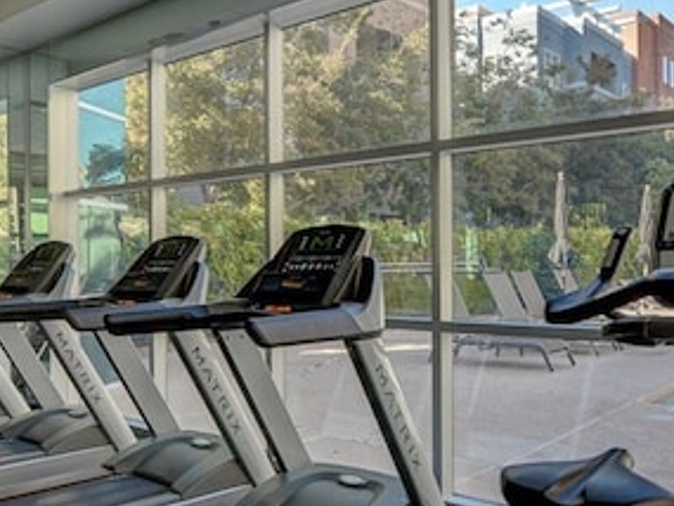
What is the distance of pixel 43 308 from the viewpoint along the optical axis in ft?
11.8

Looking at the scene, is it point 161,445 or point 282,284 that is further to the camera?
point 161,445

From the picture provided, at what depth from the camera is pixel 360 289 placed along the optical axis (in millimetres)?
2965

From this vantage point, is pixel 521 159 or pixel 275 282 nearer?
pixel 275 282

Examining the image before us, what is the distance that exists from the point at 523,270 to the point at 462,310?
37cm

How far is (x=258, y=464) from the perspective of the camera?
11.9 ft

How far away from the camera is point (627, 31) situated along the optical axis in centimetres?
337

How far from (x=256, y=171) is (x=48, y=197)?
8.44 feet

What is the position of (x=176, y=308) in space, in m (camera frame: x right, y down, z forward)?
(-0.63, 0.22, 3.04)

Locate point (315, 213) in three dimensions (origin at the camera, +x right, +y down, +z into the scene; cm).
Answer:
(-13, -24, 474)

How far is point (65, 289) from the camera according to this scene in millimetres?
4386

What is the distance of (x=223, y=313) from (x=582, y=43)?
2.10m

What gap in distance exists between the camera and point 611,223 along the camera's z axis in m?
3.51

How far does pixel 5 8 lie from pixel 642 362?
514 cm

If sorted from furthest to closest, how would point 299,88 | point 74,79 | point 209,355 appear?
point 74,79 → point 299,88 → point 209,355

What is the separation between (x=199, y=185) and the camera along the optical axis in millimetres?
5435

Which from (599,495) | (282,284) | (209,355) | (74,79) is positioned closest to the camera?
(599,495)

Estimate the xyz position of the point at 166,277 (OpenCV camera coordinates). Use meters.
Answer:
(-0.79, 0.12, 3.61)

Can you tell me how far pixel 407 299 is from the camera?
4.18 m

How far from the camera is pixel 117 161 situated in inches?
244

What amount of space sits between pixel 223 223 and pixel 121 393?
2019 millimetres

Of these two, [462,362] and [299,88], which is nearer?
[462,362]

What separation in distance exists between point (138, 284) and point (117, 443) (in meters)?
1.22
